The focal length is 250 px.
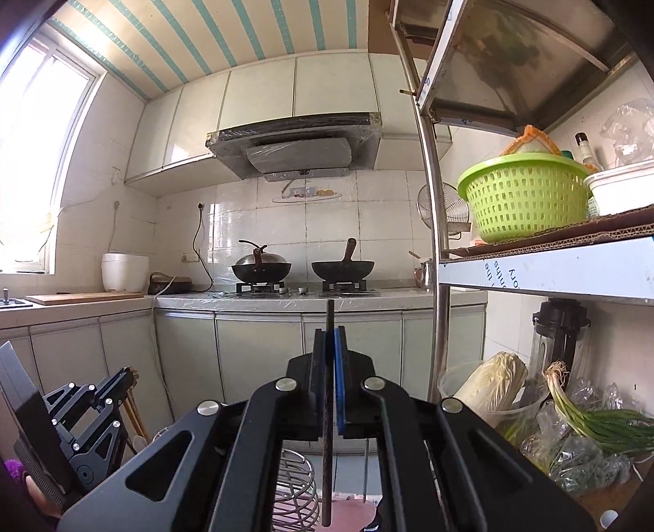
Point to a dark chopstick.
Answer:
[328, 450]

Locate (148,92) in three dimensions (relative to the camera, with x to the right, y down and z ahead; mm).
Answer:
(-1351, -1333, 1151)

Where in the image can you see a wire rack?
(294, 491)

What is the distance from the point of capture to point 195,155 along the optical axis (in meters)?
1.19

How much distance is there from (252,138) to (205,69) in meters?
0.83

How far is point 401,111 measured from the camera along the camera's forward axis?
3.601 ft

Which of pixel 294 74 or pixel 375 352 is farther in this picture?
pixel 294 74

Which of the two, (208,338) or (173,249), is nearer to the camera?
(208,338)

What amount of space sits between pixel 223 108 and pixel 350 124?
2.637 feet

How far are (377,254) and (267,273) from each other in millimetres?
669

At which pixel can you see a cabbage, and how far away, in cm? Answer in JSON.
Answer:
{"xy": [491, 387], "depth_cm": 34.8}

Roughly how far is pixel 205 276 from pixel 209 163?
0.75m

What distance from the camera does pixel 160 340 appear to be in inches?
39.96

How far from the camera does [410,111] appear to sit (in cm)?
109.3

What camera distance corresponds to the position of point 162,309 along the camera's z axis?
1015 mm

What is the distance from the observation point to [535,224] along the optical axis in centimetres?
19.1

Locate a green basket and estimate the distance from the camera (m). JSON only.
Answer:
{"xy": [523, 201], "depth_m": 0.194}

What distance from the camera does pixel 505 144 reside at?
2.114ft

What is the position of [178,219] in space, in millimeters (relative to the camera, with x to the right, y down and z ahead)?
(-1118, -379, 1609)

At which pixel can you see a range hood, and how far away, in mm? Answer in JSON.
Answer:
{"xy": [299, 147], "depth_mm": 1231}

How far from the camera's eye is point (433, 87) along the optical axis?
1.231ft

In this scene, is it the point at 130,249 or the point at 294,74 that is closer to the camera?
the point at 294,74
